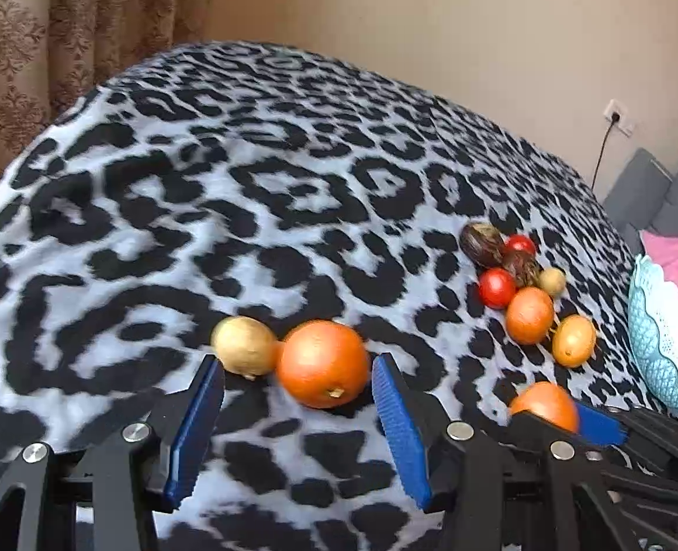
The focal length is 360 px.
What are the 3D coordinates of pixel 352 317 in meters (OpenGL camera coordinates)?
(0.008, -0.023, -0.198)

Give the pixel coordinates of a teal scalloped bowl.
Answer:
(667,340)

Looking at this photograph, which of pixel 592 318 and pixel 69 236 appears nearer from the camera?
pixel 69 236

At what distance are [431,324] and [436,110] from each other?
384mm

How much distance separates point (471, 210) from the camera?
1.050 feet

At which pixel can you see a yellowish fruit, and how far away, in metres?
(244, 345), 0.145 metres

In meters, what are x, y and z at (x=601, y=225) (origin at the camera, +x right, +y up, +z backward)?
(0.426, 0.077, -0.463)

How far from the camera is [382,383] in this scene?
0.111 m

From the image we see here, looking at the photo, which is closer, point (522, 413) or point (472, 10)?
point (522, 413)

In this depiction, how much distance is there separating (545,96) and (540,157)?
30.32 inches

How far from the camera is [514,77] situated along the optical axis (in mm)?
1018

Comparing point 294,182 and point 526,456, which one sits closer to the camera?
point 526,456

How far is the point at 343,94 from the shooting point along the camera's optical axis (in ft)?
1.315

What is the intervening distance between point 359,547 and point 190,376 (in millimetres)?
105

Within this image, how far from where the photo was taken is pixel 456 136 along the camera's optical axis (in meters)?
0.438

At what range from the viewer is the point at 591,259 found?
368mm

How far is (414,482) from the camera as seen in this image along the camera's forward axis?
0.240ft

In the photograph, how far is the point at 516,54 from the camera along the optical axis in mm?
960

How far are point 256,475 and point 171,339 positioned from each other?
73mm
